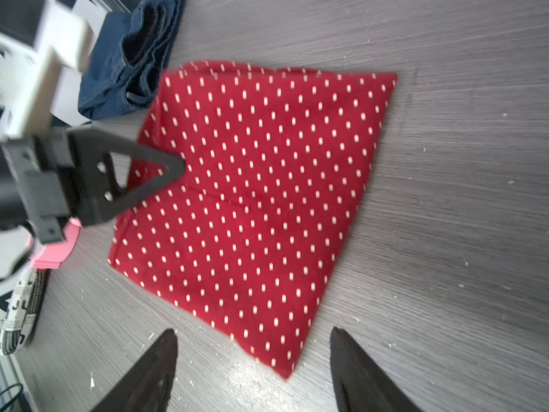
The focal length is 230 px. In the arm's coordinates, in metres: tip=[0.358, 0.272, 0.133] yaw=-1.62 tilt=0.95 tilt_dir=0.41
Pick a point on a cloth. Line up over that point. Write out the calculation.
Cloth: at (233, 242)
Where the gripper would land: (327, 317)
Error right in the picture ≈ -0.069 m
Error up in the picture ≈ 0.059 m
Picture right, in the arm's axes = (cos(yaw), sin(yaw)) = (cos(-1.62), sin(-1.62)) = (-0.049, -0.999)
Picture up, in the arm's axes = (-sin(yaw), cos(yaw)) = (0.999, -0.049)
Move = error right × picture right + error up × picture up = -0.069 × (-0.049, -0.999) + 0.059 × (0.999, -0.049) = (0.062, 0.066) m
Target = tip + move = (0.358, 0.272) + (0.062, 0.066) = (0.420, 0.338) m
Length of the move = √(0.062² + 0.066²) = 0.091 m
Lined up to begin with (within 0.02 m)? 0.091 ≥ 0.02, so no
